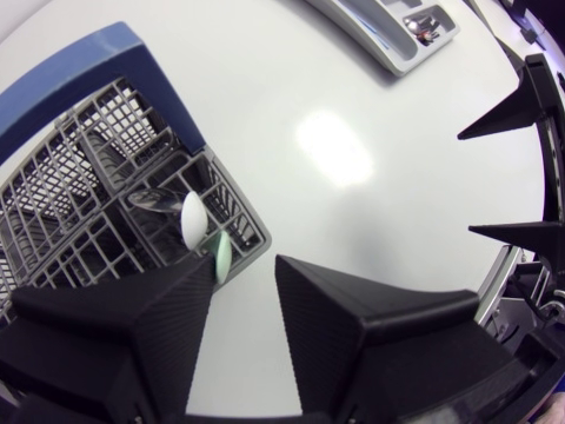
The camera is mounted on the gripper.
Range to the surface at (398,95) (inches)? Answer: 12.4 inches
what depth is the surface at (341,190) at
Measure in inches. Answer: 11.0 inches
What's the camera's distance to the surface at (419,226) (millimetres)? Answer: 291 millimetres
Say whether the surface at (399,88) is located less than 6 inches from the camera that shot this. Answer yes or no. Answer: no
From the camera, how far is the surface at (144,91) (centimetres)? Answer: 7.2 centimetres
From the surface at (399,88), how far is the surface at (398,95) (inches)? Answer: 0.5 inches
